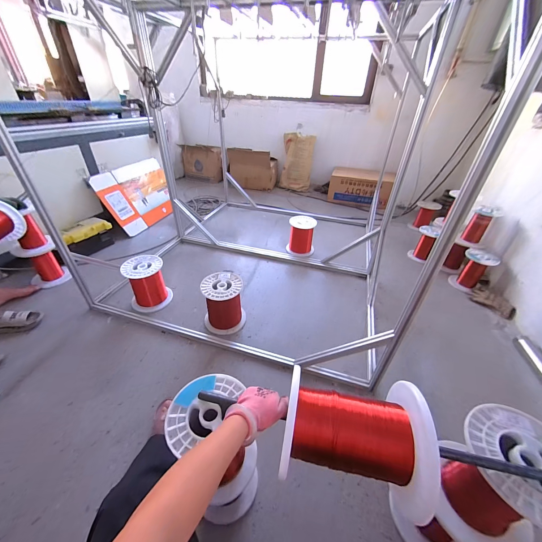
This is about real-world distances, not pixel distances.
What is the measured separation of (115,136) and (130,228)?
71.4 cm

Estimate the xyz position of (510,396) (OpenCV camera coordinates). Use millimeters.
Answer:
(1027, 539, 1054)

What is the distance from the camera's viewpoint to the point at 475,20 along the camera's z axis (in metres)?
1.689

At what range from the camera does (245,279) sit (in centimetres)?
157.4

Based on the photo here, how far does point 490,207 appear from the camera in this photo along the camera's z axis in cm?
145.7

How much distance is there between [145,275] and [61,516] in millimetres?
849

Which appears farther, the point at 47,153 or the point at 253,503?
the point at 47,153

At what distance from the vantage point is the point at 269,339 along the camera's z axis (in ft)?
3.988

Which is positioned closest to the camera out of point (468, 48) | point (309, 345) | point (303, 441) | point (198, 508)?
point (198, 508)

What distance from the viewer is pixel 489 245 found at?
157.8 centimetres

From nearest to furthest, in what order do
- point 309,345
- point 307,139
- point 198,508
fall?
point 198,508, point 309,345, point 307,139

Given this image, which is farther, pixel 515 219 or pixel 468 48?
pixel 468 48

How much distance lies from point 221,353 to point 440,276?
60.39 inches

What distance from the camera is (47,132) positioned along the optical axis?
4.929 feet

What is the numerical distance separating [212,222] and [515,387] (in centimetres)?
206.2

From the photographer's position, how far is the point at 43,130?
4.868 feet

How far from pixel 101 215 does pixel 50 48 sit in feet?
3.663

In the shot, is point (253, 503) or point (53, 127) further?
point (53, 127)

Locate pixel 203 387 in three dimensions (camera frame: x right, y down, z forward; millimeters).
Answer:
(-149, 259, 546)

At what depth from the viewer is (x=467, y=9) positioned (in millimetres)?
1709

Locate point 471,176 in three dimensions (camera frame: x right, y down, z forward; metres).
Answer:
(0.429, -0.203, 0.526)

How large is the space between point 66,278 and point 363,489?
180.1cm

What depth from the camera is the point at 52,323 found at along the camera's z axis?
1202 mm
